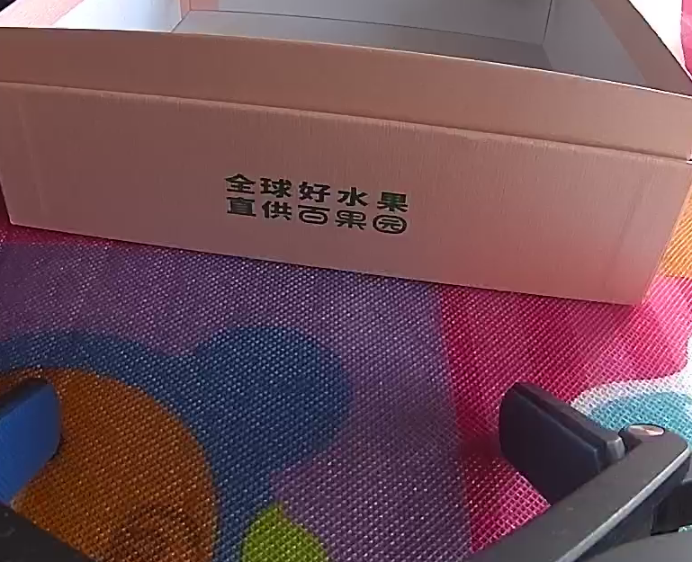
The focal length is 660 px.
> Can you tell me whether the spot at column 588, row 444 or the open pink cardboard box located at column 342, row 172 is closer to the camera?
The spot at column 588, row 444.
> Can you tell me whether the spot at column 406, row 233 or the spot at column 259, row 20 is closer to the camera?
The spot at column 406, row 233.
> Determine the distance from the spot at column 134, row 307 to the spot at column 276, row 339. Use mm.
40 mm.
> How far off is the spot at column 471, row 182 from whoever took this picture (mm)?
166 mm.
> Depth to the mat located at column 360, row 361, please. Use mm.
169 mm.
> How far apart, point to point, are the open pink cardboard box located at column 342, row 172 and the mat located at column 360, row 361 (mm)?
48 mm.
